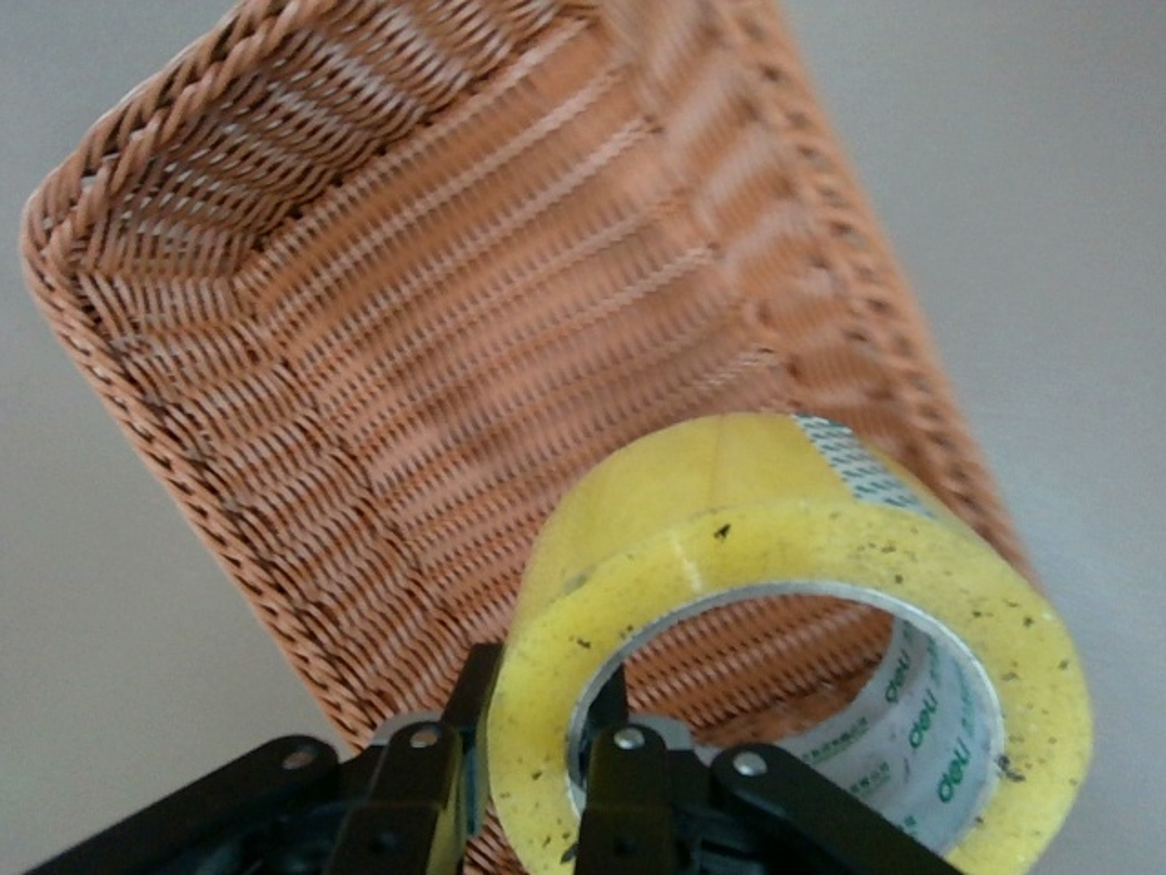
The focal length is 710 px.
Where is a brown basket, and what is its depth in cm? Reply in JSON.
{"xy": [387, 263], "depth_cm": 27.5}
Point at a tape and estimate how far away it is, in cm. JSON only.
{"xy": [966, 737], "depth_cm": 13.5}
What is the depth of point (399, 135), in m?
0.261
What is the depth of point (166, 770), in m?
0.372
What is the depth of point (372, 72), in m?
0.233
